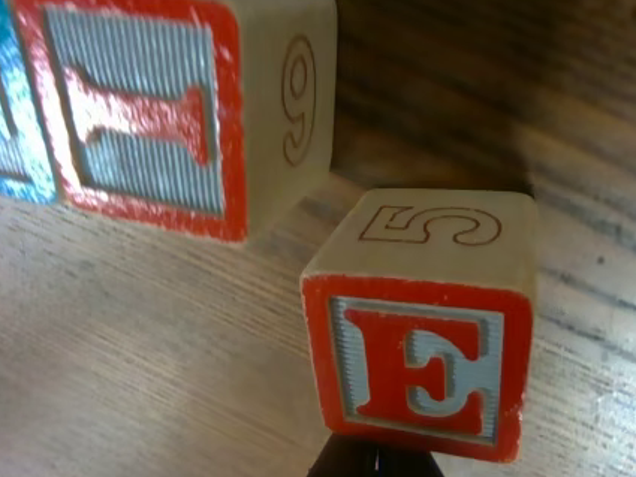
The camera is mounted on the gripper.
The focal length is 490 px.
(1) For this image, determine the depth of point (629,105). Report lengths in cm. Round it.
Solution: around 7 centimetres
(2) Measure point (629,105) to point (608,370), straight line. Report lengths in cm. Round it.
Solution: around 5 centimetres
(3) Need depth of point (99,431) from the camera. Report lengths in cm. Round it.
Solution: around 17 centimetres
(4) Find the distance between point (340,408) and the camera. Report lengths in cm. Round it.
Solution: around 7 centimetres
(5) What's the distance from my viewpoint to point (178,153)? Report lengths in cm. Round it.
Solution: around 6 centimetres
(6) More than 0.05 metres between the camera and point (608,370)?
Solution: yes
